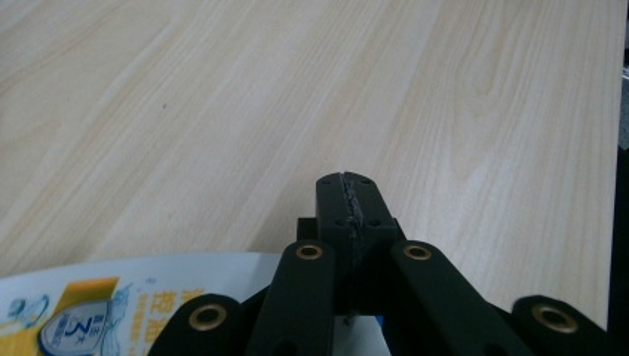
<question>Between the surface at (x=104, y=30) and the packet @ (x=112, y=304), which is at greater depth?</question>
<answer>The surface at (x=104, y=30).</answer>
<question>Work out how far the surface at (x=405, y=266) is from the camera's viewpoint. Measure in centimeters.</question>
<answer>6.6 cm.</answer>
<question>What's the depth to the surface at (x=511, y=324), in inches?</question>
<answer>2.2 in.</answer>
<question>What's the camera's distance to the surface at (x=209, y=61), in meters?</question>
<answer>0.157 m.</answer>
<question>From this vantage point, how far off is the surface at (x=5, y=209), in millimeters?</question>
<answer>121 mm.</answer>
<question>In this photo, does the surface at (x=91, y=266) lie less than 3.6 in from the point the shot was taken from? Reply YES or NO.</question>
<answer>NO.</answer>
